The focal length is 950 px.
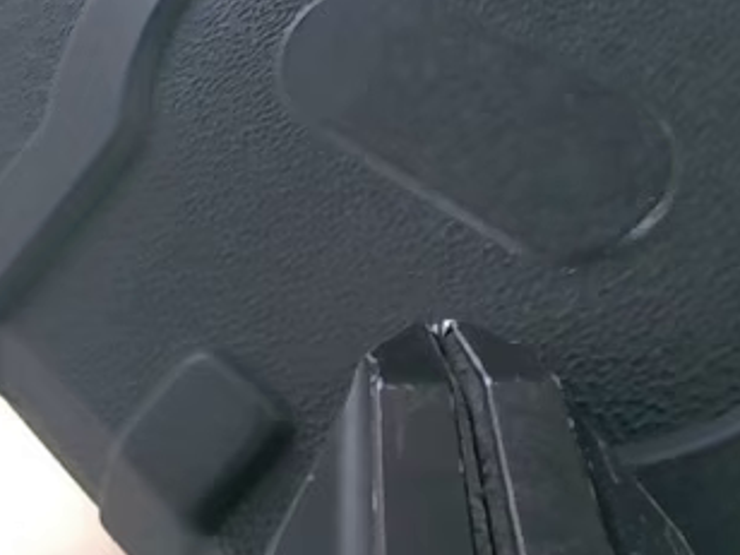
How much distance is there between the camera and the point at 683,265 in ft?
0.318

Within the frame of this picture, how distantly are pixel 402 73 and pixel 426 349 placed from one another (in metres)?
0.041

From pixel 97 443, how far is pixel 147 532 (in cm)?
1.3

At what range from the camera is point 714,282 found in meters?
0.095

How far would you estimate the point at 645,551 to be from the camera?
0.219ft

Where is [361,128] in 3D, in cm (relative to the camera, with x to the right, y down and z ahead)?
(-0.1, -1.8, 11.7)

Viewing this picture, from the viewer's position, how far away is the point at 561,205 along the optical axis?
104 mm

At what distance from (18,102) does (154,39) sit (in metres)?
0.024

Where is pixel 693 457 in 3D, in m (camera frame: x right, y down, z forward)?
(0.030, 0.017, 0.088)

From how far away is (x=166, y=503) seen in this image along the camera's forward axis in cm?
10.6

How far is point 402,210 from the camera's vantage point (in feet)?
0.365

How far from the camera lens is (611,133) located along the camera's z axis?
0.105m

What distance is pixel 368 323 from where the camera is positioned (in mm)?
108

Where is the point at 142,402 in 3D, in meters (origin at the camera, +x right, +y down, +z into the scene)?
(-0.027, 0.015, 0.112)

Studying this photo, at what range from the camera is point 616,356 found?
9.5 centimetres

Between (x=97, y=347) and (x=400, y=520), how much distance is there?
0.065 m

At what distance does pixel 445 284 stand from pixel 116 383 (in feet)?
0.137

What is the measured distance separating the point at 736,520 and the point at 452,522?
0.035m
